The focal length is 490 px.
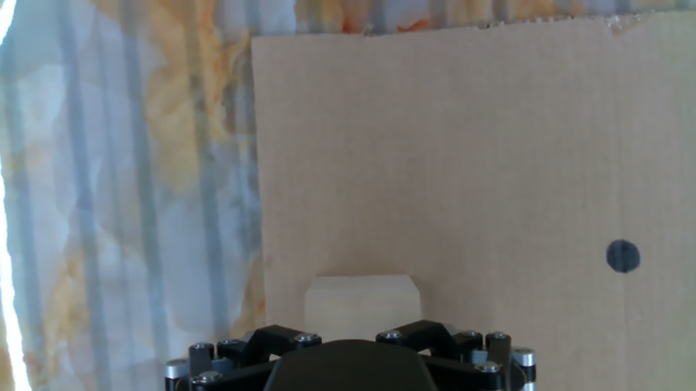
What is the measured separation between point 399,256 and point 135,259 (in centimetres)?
17.2

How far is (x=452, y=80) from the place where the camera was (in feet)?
1.04

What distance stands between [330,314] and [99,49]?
0.23 meters

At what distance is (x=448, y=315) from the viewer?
317 millimetres

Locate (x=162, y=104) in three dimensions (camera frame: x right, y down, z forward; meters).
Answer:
(-0.123, -0.064, 0.320)

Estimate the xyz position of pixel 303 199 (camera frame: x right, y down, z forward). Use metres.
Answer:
(-0.031, -0.002, 0.316)

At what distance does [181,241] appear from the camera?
0.32 metres

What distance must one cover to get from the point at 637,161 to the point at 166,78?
308 mm

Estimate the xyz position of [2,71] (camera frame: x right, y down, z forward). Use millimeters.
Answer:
(-228, -86, 319)

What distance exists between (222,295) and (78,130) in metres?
0.14

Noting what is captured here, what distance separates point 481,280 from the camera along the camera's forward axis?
31.7cm

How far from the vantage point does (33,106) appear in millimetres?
320

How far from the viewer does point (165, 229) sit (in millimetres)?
322

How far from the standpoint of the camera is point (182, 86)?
1.050 feet

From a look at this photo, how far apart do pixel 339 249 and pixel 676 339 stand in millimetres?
226

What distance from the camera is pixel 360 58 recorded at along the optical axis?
31.6 cm

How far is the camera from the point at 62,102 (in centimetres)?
32.0

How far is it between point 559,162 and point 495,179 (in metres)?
0.04
